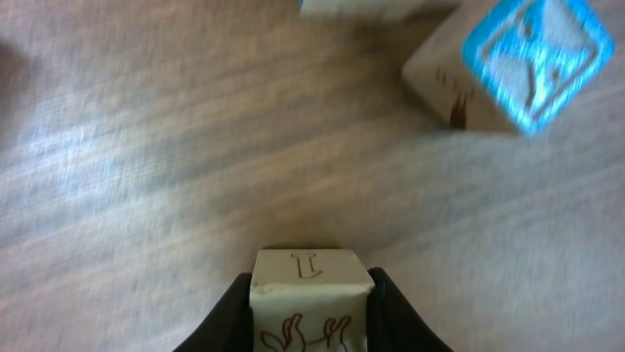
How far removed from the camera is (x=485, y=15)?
7.0cm

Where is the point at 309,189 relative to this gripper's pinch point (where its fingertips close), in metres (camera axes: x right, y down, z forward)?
(0.000, -0.030, 0.007)

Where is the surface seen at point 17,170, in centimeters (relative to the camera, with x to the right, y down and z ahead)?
(-8.5, -0.2, 9.0)

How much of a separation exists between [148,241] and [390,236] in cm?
7.8

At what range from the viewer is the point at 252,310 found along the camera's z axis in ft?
0.249

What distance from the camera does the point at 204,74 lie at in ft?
0.304

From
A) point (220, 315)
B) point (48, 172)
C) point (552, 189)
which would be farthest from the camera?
point (552, 189)

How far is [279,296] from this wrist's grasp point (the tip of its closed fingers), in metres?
0.022

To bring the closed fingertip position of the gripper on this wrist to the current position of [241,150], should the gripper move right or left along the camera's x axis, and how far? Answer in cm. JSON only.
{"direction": "left", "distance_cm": 2.1}

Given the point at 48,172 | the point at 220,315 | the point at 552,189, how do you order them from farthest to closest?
the point at 552,189
the point at 48,172
the point at 220,315

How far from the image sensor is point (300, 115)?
0.098 meters

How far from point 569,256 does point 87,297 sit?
0.171 m

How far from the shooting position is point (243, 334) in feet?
0.240

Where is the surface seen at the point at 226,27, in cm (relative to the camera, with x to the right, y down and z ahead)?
(-2.5, -4.3, 9.1)

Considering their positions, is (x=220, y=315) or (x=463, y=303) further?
(x=463, y=303)

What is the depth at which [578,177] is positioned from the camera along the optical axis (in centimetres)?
11.5

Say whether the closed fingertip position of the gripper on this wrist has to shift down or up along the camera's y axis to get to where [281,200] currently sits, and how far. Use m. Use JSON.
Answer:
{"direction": "up", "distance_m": 0.026}

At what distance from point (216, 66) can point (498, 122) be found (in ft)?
0.258

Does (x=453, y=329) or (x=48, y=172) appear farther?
(x=453, y=329)

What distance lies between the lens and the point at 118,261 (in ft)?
0.322

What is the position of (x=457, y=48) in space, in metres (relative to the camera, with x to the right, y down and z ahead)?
(0.033, -0.029, 0.071)

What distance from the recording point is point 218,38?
0.301 feet

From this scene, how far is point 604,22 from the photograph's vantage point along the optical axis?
0.106m

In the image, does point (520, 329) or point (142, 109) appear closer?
point (142, 109)

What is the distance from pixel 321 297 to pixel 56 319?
8.8cm

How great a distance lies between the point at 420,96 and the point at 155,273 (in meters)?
0.102

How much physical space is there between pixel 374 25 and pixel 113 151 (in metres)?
0.087
